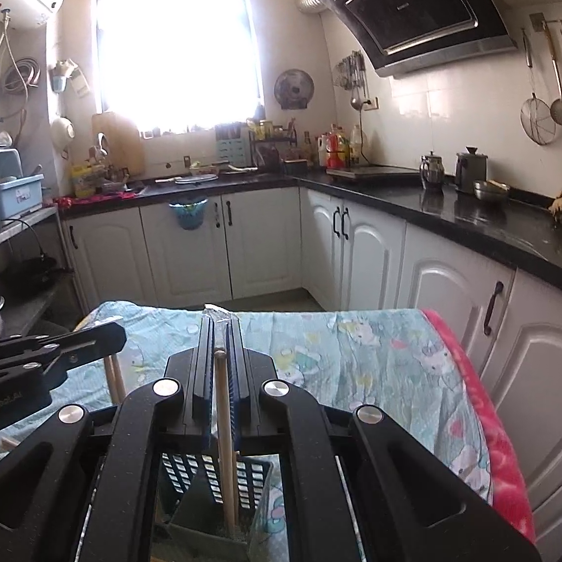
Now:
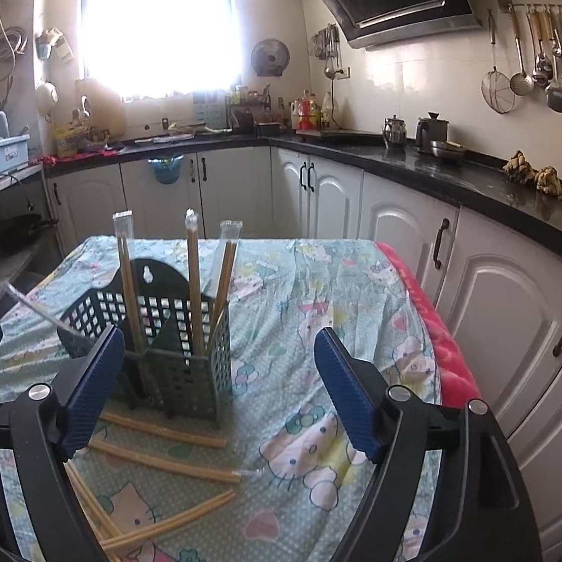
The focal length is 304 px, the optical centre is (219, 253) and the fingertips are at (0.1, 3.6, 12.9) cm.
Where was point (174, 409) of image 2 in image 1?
[200, 550]
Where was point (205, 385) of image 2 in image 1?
[239, 551]
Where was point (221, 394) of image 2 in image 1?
[255, 532]
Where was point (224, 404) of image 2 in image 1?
[258, 544]
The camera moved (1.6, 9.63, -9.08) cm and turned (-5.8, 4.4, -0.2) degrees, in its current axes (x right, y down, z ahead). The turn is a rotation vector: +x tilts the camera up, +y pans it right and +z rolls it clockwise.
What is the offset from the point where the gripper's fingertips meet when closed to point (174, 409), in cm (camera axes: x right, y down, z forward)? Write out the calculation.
Same point in image 1: (200, 550)
Lens distortion: too large to triangulate
Depth ≈ 30.2 cm
Right of the camera ≈ -5.0 cm
Down from the camera ≈ 17.2 cm
Offset = (right, down, depth) - fingertips = (-5.0, 17.2, 30.2) - (0.1, 3.6, 12.9) = (-5.1, 13.6, 17.3) cm
Is that point where the fingertips would close? no
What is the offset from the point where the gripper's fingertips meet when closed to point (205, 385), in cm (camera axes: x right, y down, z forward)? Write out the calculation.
Same point in image 1: (239, 551)
Lens distortion: too large to triangulate
Depth ≈ 26.4 cm
Right of the camera ≈ -1.3 cm
Down from the camera ≈ 12.3 cm
Offset = (right, down, depth) - fingertips = (-1.3, 12.3, 26.4) - (0.1, 3.6, 12.9) = (-1.4, 8.7, 13.5) cm
Is that point where the fingertips would close? no
